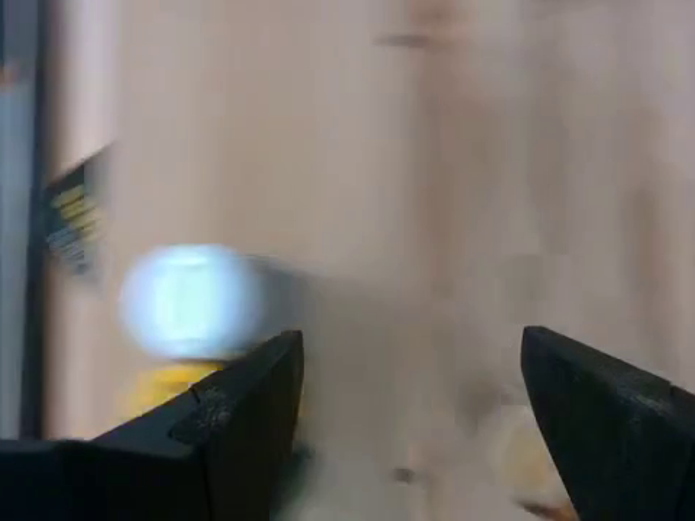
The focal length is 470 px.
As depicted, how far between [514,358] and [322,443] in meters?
0.185

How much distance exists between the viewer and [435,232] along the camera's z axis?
41.8 cm

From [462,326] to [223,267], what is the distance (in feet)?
0.714

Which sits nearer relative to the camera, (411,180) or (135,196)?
(411,180)

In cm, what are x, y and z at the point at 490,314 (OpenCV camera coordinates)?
(12.4, 4.7, 40.4)

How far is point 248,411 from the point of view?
0.239ft

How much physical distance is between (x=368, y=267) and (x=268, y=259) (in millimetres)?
94

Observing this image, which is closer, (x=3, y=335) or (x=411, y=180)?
(x=411, y=180)

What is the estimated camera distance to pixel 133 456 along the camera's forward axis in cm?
4.8

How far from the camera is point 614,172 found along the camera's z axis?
0.398 m

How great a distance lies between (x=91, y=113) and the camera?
0.483m

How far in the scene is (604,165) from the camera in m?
0.400

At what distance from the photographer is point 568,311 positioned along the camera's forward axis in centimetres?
39.4

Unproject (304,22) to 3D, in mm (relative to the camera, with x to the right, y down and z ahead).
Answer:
(-41, -231, 457)

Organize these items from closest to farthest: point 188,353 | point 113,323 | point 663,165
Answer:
point 188,353 < point 663,165 < point 113,323

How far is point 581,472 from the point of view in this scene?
0.262 ft

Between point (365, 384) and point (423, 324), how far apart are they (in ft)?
0.241

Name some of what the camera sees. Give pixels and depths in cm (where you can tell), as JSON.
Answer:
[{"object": "yellow lid", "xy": [168, 390]}, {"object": "white lid", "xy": [188, 301], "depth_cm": 28.3}]
